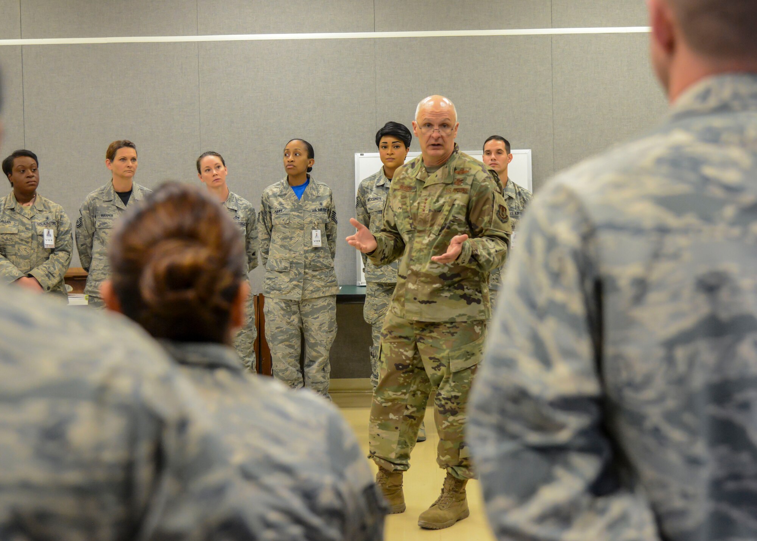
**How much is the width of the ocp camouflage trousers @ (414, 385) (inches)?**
14.3 in.

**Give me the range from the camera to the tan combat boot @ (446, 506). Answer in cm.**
441.2 cm.

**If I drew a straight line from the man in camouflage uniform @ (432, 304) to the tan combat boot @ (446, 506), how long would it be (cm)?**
81.4 cm.

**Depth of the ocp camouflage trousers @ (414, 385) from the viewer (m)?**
4.492 m.

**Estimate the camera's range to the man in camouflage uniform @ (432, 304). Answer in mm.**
4387 mm.

